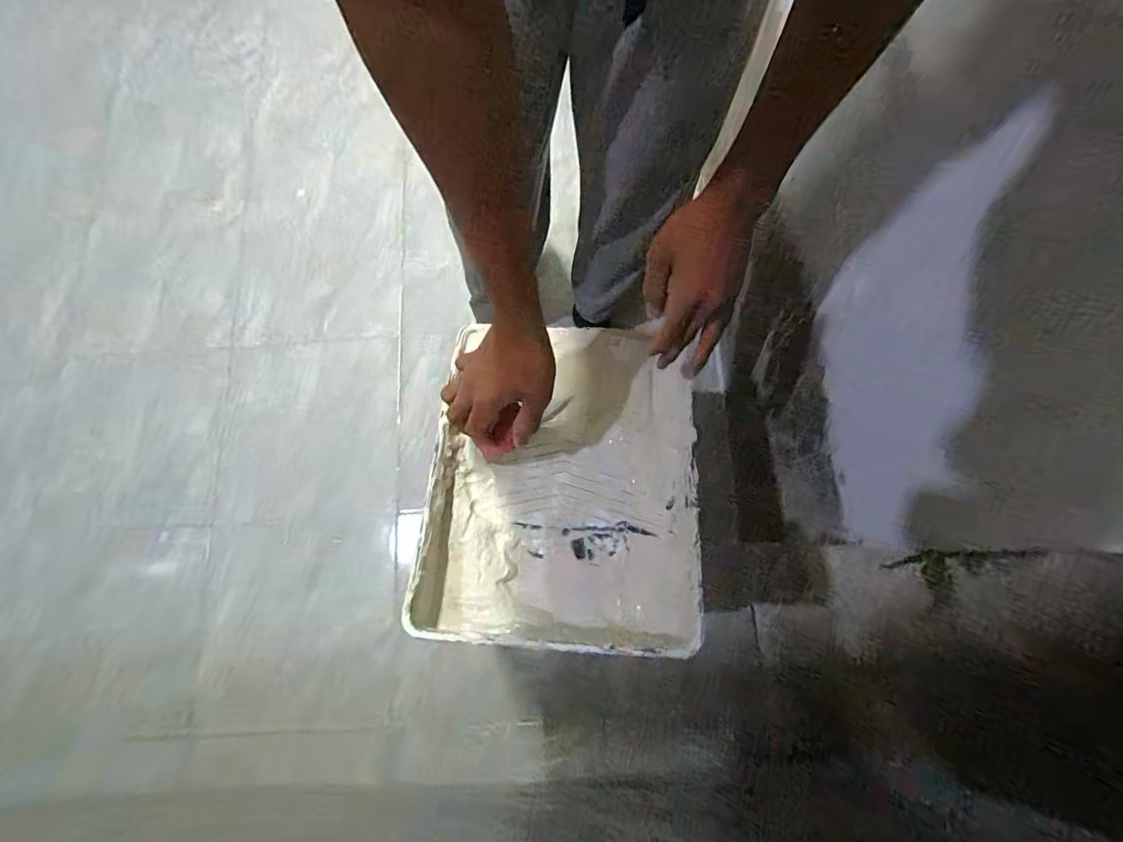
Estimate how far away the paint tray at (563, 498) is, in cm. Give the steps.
Edges: (551, 327), (553, 650)
True size ≈ 34.2 cm
Size in the image = √((553 - 551)² + (650 - 327)²) = 323 px
Focal length ≈ 480 px
Depth = focal length × true size / size in the image = 480 × 34.2 / 323 = 50.8 cm
